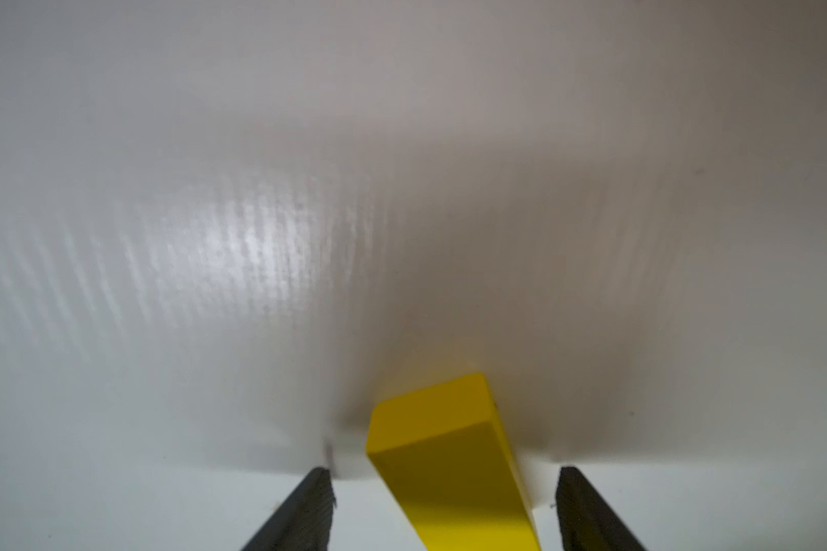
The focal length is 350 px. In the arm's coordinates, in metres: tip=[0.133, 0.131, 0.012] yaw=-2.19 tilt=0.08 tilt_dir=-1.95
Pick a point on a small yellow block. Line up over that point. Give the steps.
Small yellow block: pixel (454, 472)
Where the gripper would land: (437, 494)
Error right in the picture ~ 0.003 m
Error up in the picture ~ 0.016 m
Picture right, in the arm's axes = (cos(yaw), sin(yaw)) = (cos(-2.19), sin(-2.19)) = (-0.580, -0.814)
Picture up, in the arm's axes = (-sin(yaw), cos(yaw)) = (0.814, -0.580)
Move = error right * picture right + error up * picture up = 0.003 * (-0.580, -0.814) + 0.016 * (0.814, -0.580) = (0.011, -0.012) m
New position = tip + move = (0.133, 0.131) + (0.011, -0.012) = (0.144, 0.119) m
Distance to move = sqrt(0.011**2 + (-0.012)**2) = 0.016 m
Lined up before moving (within 0.02 m)? 0.016 < 0.02, so yes
